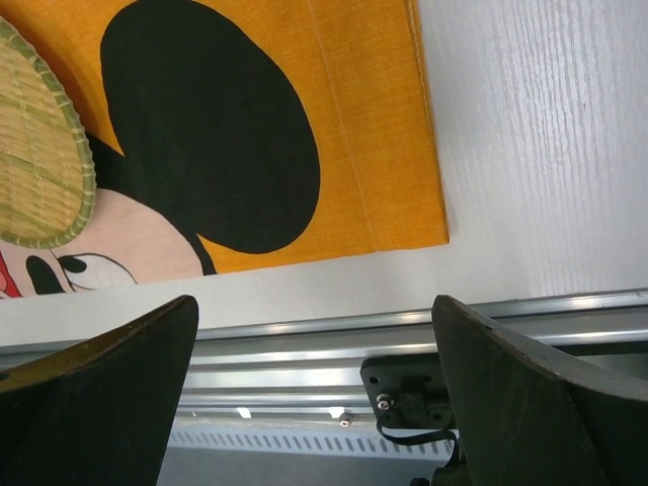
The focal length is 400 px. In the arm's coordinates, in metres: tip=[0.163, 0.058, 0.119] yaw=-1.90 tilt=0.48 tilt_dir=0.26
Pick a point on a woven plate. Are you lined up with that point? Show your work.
Woven plate: at (48, 186)
Where the gripper would land: (365, 201)
Gap right in the picture ~ -0.238 m
Gap up in the picture ~ -0.013 m (as if seen from straight overhead; perspective puts the point's pixel above the landing spot)
Picture right, in the arm's axes = (cos(yaw), sin(yaw)) = (cos(-1.90), sin(-1.90)) = (-0.323, -0.946)
Picture up, in the arm's axes = (-sin(yaw), cos(yaw)) = (0.946, -0.323)
Move = gap right * picture right + gap up * picture up = -0.238 * (-0.323, -0.946) + (-0.013) * (0.946, -0.323) = (0.065, 0.229) m
New position = tip + move = (0.163, 0.058) + (0.065, 0.229) = (0.228, 0.287) m
Length of the move = sqrt(0.065**2 + 0.229**2) = 0.238 m
Lined up (within 0.02 m)? 0.238 >= 0.02, so no
